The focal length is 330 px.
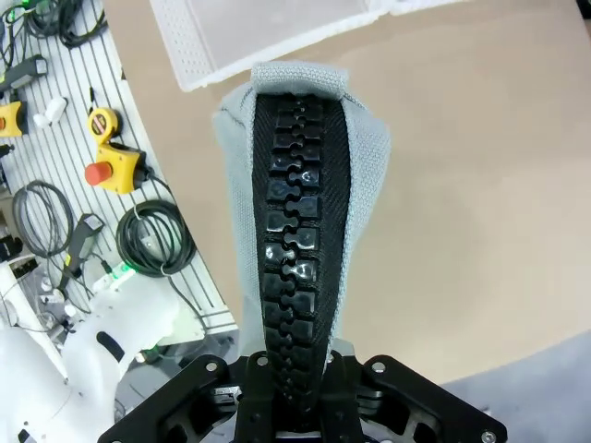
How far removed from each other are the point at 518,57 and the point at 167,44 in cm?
38.3

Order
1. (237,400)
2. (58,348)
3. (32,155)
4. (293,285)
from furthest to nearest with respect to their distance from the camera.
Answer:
(58,348) > (32,155) > (237,400) > (293,285)

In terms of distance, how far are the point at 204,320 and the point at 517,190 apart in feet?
1.95

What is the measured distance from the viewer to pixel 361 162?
0.311 feet

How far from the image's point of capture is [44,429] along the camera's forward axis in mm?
293

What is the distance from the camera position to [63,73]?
52.5 centimetres

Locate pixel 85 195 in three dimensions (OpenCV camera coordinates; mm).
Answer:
(-442, -68, 607)

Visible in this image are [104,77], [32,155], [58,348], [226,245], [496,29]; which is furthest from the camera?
[58,348]

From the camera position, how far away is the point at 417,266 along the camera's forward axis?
400 mm

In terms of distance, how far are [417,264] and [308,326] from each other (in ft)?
1.14

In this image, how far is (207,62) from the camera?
34.7 centimetres

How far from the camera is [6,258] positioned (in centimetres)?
62.8

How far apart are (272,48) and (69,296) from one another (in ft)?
2.59

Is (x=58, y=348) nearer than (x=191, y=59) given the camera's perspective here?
No

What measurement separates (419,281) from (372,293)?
6.3 centimetres

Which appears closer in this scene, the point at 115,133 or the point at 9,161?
the point at 115,133

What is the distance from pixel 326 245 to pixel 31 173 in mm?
845

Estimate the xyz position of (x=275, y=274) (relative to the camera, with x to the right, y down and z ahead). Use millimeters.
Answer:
(-5, 12, 85)

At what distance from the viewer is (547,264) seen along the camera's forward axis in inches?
14.41

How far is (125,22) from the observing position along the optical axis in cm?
34.9

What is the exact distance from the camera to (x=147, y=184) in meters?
0.57

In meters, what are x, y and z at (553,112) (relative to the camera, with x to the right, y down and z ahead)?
(0.309, -0.139, 0.300)
